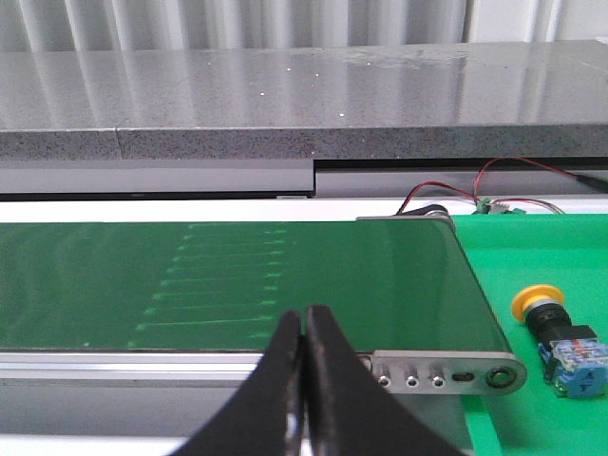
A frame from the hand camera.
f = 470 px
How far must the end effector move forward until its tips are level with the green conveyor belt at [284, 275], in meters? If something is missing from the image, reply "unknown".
0.190
